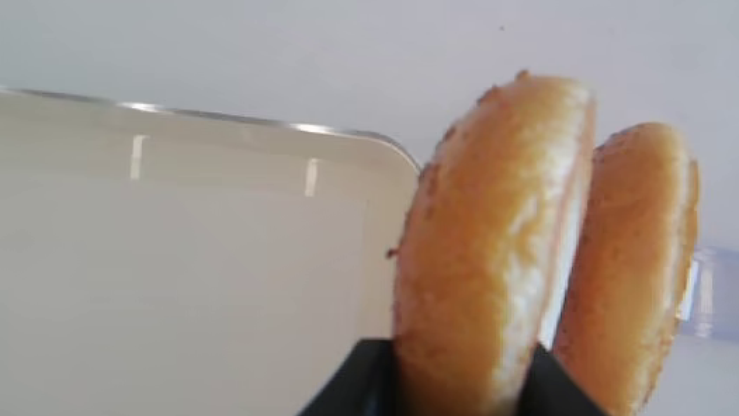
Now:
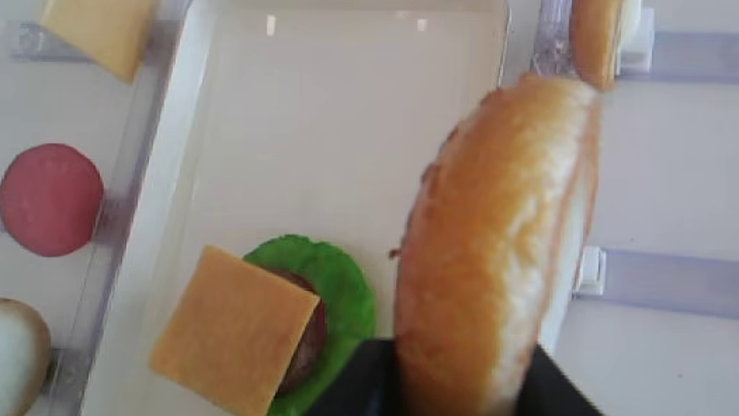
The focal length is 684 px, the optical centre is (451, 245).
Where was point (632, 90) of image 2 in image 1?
hidden
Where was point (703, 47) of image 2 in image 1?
out of view
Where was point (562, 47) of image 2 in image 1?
hidden
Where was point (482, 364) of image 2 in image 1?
moved
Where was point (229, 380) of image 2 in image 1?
out of view
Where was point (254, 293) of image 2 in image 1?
out of view
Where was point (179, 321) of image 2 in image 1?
out of view
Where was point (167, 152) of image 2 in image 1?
out of view
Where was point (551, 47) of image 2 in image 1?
hidden
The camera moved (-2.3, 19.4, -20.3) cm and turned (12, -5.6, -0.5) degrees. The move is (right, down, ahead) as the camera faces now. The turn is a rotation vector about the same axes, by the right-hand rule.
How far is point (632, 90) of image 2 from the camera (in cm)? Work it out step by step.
Same point in image 1: hidden, so can't triangulate
Depth by eye: about 44.5 cm
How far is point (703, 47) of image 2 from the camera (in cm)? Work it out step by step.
Same point in image 1: out of view, so can't triangulate
Depth by eye: about 43.9 cm
